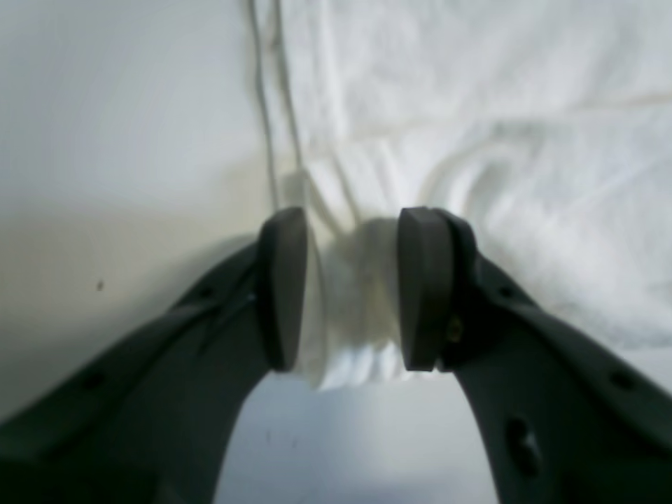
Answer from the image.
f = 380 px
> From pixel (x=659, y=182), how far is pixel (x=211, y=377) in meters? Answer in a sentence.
A straight line from pixel (x=659, y=182) to pixel (x=211, y=377) would be 0.159 m long.
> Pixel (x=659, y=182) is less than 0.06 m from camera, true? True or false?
false
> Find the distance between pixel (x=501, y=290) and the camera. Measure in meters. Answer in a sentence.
In camera coordinates, pixel (x=501, y=290) has a depth of 0.081 m.
